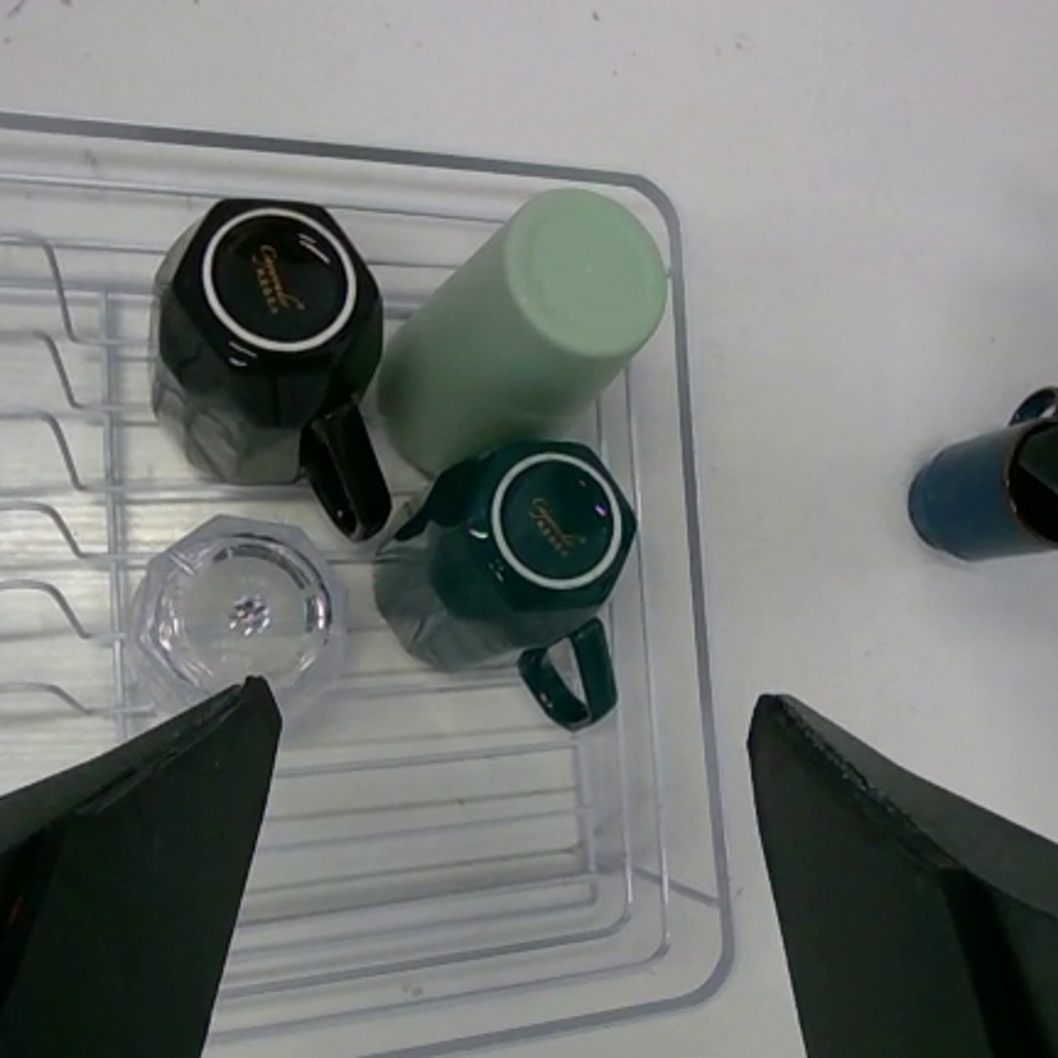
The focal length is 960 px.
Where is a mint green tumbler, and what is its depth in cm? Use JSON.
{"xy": [524, 327], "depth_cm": 31.7}
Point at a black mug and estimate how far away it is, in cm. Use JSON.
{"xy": [266, 332], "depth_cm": 30.0}
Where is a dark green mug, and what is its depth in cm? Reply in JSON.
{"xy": [504, 546], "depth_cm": 31.7}
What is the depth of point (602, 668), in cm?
36.8
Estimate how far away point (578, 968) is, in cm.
45.0
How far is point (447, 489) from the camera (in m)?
0.34
